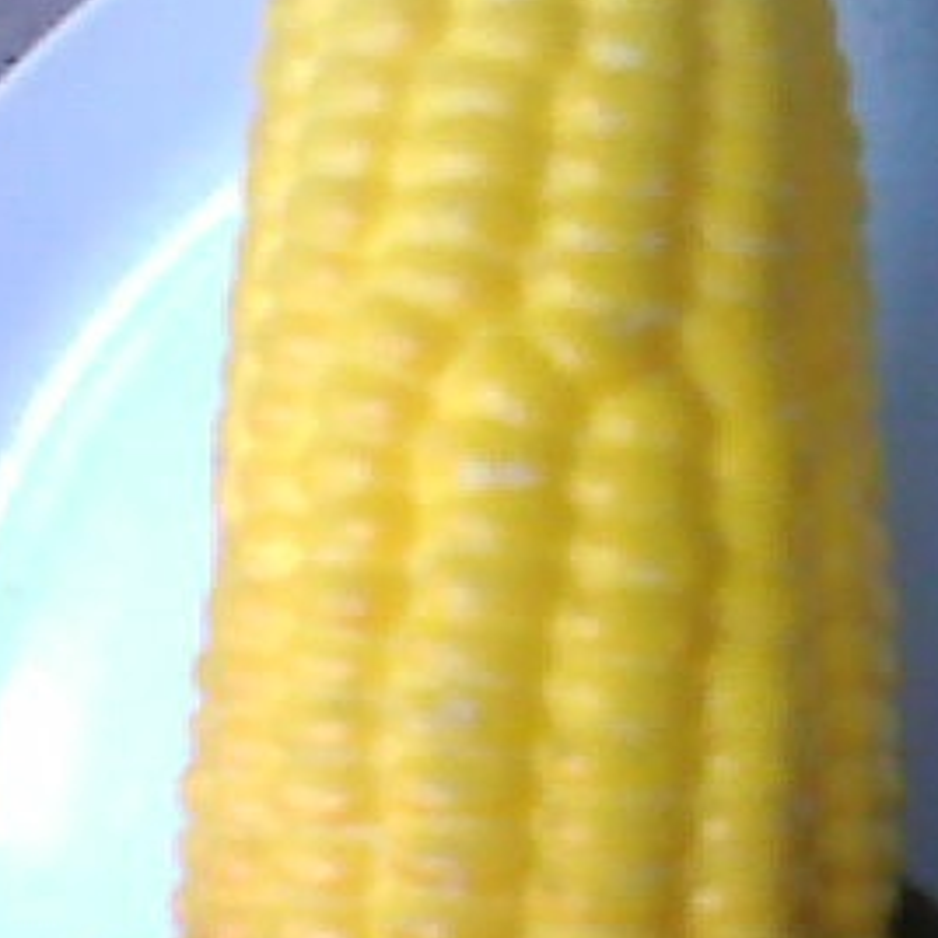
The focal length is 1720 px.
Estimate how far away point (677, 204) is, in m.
0.098
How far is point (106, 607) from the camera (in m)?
0.179
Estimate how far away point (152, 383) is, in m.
0.177
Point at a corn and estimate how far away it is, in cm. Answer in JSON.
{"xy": [540, 855], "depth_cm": 9.1}
